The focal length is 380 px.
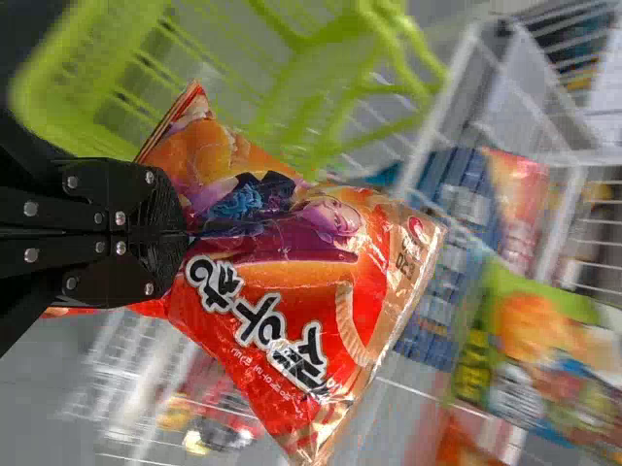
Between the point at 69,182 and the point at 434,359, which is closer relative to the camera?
the point at 69,182

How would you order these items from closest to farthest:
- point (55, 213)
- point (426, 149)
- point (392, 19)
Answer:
point (55, 213) → point (392, 19) → point (426, 149)

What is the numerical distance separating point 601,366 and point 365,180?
34.6cm

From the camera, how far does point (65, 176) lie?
116mm

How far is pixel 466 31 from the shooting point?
0.36 metres

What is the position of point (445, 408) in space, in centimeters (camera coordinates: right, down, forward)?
(13.6, 18.6, 39.7)

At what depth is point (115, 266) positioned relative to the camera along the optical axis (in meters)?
0.14

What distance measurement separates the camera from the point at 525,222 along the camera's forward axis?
1.488ft

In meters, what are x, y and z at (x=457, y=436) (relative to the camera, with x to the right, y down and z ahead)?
(0.143, 0.208, 0.382)

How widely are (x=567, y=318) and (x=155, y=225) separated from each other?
1.237 ft

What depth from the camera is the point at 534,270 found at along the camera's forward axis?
1.507 ft

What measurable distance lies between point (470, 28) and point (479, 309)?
0.27m

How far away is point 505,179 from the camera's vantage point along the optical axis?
0.45 m

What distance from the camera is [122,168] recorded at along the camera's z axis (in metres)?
0.14

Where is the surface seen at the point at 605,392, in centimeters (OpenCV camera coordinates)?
(23.8, 13.3, 31.1)

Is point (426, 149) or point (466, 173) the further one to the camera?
point (466, 173)

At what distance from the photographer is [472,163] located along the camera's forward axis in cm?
44.9

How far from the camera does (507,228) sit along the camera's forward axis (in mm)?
445

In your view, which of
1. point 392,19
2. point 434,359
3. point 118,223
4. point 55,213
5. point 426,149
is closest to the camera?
point 55,213

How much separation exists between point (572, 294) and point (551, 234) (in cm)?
11.3

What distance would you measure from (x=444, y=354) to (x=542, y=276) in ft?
0.50

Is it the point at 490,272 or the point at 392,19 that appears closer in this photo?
the point at 392,19
